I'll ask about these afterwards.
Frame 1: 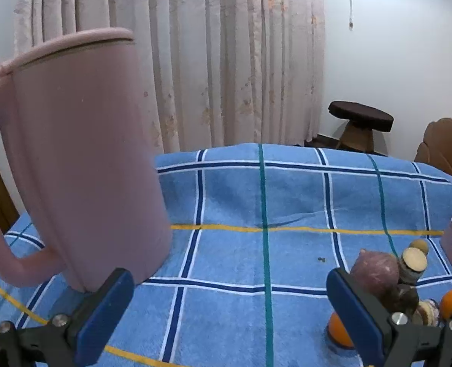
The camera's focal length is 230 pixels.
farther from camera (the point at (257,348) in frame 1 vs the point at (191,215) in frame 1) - The point at (191,215) in frame 1
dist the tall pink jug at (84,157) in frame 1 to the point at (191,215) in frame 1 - 15.9 cm
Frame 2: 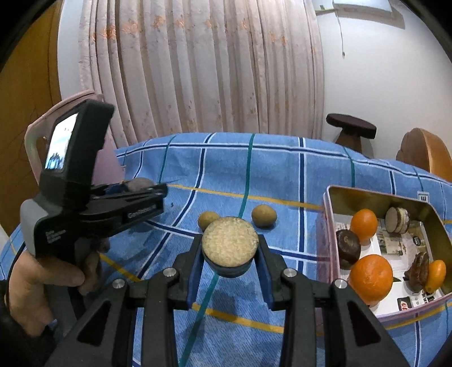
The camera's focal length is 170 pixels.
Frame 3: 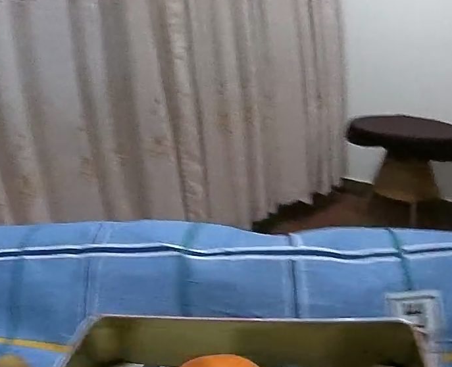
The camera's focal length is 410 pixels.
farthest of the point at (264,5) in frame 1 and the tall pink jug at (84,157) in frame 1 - The point at (264,5) in frame 1
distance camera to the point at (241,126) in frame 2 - 125.4 cm
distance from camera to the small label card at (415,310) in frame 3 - 23.2 cm
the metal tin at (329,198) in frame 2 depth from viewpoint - 15.7 cm
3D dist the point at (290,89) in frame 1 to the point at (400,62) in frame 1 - 129.7 cm
